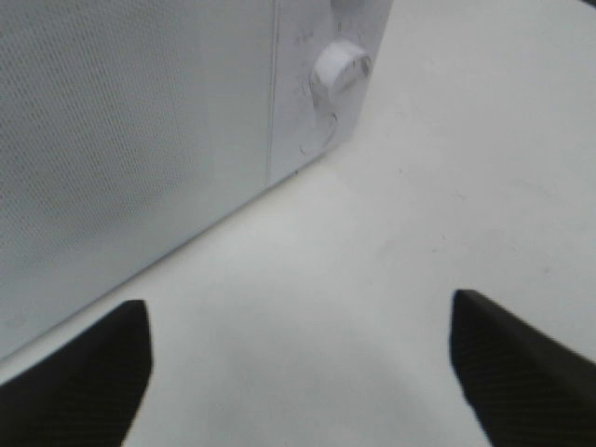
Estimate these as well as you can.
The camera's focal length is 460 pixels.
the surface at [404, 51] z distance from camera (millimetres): 465
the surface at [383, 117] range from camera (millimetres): 413
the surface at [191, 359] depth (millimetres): 279
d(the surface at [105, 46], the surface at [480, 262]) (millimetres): 285
